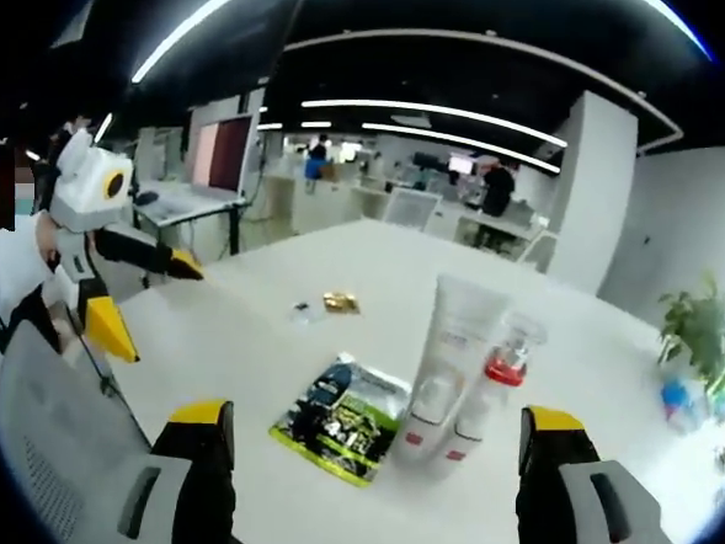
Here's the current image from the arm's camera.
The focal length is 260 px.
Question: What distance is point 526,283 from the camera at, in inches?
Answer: 31 inches

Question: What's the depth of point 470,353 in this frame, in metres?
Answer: 0.19 metres

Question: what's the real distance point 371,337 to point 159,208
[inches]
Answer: 26 inches

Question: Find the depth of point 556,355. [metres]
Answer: 0.41 metres

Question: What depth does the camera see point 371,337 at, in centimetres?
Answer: 41 centimetres

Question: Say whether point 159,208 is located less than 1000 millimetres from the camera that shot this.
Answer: Yes

